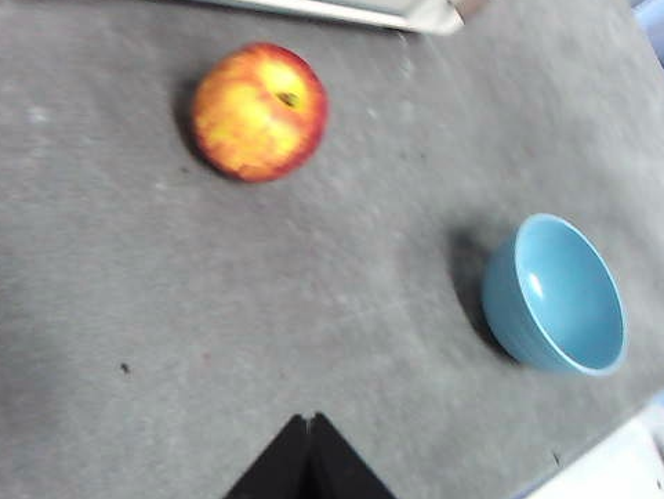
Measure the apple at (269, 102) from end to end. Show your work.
Actual size ~ 7.8 cm
Opposite edges: (210, 162), (308, 65)
Size in the image = sqrt((308 - 210)**2 + (162 - 65)**2) = 138 px
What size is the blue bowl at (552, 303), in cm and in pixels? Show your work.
Actual size ~ 11.7 cm
Opposite edges: (499, 247), (617, 365)
Size in the image = sqrt((617 - 499)**2 + (365 - 247)**2) = 167 px
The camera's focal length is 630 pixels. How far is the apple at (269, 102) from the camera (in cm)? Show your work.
Distance from the camera = focal length * actual size / size in the image = 630 * 7.8 / 138 = 35.6 cm
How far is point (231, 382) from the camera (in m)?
0.330
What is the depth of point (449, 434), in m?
0.406
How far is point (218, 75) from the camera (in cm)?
33.8
